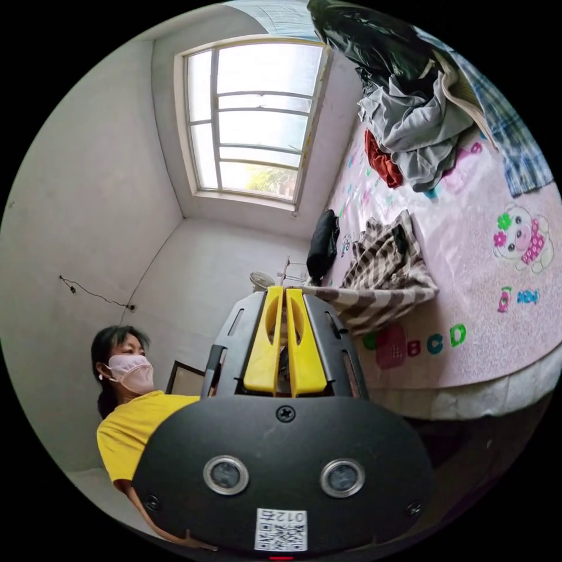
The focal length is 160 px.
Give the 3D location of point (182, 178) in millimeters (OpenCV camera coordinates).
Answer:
(-1591, -1738, 2017)

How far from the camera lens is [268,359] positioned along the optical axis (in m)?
0.068

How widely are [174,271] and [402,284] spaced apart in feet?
9.276

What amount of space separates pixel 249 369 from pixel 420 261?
0.450m

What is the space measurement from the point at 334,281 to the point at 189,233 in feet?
9.147

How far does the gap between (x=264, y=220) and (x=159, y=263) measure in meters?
1.968

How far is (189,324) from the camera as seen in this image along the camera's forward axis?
1.974 m

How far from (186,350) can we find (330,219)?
7.366 feet

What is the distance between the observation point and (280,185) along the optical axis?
221.6 cm

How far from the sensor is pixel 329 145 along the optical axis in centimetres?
145.3

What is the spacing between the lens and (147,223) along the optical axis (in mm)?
1934

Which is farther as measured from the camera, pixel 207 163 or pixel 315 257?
pixel 207 163

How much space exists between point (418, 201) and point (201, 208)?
314.6 centimetres

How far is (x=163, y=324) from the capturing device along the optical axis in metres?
1.918

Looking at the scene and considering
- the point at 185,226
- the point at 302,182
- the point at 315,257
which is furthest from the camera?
the point at 185,226

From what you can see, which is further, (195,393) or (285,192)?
(285,192)

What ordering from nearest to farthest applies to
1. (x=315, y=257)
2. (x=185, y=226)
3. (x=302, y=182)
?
(x=315, y=257) < (x=302, y=182) < (x=185, y=226)

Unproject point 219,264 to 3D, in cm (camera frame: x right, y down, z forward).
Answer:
(-97.8, -34.5, 244.5)

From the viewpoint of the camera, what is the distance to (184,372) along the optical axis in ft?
5.551

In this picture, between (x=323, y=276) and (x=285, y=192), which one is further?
(x=285, y=192)

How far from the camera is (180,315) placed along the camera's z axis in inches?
79.19

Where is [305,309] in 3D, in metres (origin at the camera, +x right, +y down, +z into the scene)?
(0.014, 0.014, 0.094)

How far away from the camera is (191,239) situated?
261.1 centimetres
